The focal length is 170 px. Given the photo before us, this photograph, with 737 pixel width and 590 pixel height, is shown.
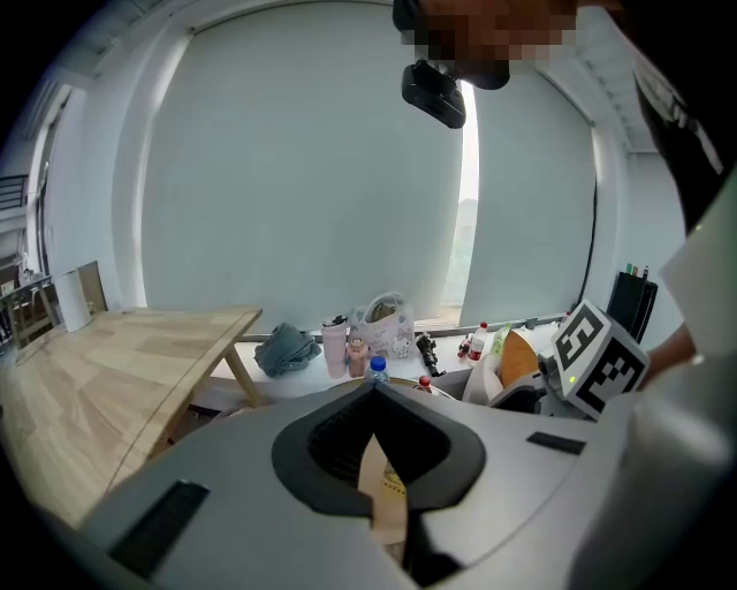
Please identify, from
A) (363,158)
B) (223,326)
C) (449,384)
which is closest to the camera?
(223,326)

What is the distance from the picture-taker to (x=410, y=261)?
2.652 ft

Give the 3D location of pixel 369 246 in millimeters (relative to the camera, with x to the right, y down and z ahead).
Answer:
(-14, -227, 750)

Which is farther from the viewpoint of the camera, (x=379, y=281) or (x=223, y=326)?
(x=379, y=281)

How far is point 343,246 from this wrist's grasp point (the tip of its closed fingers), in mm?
694

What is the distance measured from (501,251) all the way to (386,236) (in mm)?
642

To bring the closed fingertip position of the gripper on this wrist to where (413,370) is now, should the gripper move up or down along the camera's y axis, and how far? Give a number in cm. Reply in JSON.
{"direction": "down", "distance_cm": 28.0}

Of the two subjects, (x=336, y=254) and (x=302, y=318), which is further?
(x=302, y=318)

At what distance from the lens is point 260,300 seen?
0.75 metres

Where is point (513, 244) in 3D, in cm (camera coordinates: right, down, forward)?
(79.2, -29.6, 80.1)

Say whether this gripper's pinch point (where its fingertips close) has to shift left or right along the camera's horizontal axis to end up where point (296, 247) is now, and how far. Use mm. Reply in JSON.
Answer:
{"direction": "left", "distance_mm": 335}

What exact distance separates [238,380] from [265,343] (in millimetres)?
204

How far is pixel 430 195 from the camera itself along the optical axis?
70.5 centimetres

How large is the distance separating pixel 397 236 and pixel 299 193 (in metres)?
0.46

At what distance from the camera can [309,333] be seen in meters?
0.84

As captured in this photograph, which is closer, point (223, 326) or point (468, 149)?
point (223, 326)

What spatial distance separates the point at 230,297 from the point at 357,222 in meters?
0.71

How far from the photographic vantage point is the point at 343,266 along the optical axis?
76.4cm

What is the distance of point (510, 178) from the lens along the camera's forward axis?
0.67 meters

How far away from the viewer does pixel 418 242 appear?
30.78 inches

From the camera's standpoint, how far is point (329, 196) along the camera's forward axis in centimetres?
64.7

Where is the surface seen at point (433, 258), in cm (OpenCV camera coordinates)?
(30.5, -19.3, 82.8)

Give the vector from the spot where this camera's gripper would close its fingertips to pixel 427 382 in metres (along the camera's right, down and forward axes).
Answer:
(0.138, 0.170, 0.309)

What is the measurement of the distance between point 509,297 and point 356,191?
1.06m

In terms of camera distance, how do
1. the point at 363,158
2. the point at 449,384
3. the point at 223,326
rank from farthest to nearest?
1. the point at 449,384
2. the point at 363,158
3. the point at 223,326

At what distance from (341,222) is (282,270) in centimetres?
33.4

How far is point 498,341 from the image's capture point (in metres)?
0.79
